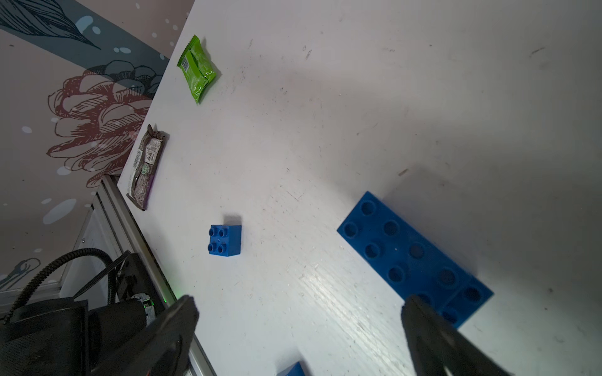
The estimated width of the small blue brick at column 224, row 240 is 3.6 cm.
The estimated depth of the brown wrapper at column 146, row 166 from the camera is 34.6 cm.
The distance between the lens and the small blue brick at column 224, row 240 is 23.8 cm.
